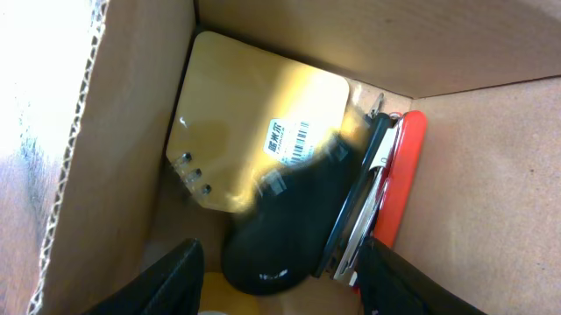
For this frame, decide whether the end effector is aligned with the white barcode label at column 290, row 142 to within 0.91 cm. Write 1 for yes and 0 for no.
0

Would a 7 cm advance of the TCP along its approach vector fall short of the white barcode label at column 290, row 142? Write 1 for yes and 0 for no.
0

